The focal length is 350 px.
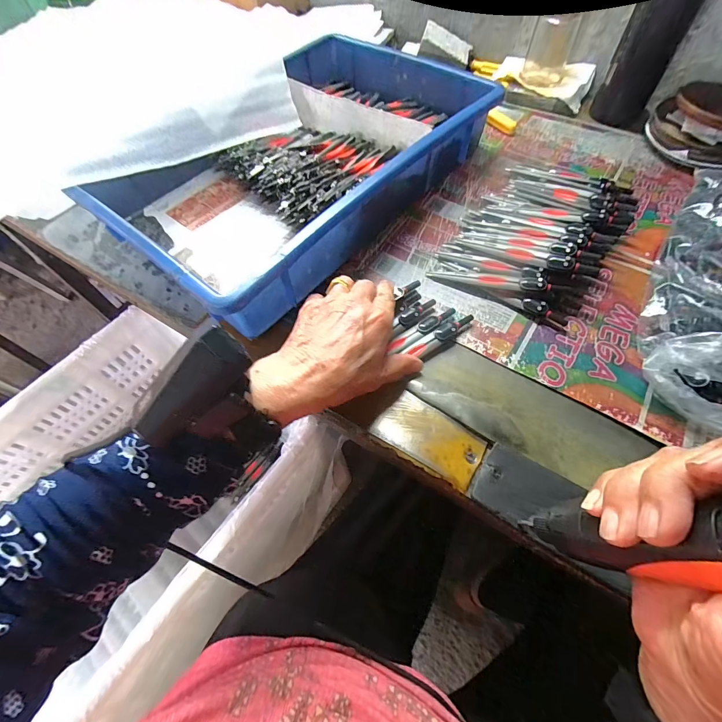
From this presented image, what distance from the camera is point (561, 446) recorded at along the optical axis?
0.278 m

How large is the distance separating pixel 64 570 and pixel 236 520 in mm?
189

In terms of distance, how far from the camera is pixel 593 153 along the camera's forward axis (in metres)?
0.459

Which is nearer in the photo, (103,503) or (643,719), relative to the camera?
(643,719)

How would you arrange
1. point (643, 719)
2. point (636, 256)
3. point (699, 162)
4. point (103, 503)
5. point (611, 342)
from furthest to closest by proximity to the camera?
point (699, 162) > point (636, 256) > point (611, 342) > point (103, 503) > point (643, 719)

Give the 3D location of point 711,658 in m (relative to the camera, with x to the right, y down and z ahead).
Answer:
(0.115, 0.098, 0.116)

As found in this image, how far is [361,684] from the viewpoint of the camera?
269 millimetres

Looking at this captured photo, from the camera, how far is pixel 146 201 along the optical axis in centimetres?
43.1

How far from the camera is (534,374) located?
0.308m

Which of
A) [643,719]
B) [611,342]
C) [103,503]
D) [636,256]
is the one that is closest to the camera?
[643,719]

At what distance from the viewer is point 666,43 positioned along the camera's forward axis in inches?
16.63

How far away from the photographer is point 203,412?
0.195 metres

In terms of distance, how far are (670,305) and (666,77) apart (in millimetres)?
397

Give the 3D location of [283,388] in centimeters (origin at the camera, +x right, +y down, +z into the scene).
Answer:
(-4.9, 1.7, 22.5)

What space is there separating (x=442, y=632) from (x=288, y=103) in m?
0.958

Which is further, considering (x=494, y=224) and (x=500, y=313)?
(x=494, y=224)

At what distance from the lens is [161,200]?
0.443 meters

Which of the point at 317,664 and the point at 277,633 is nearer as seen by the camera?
the point at 317,664

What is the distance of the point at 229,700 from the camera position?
226mm

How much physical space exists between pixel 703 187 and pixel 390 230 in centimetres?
34.1

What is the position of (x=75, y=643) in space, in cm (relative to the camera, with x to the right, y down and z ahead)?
(-17.1, 16.8, 21.2)

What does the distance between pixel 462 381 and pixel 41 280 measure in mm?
1446

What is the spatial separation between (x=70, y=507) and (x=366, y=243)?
333 mm
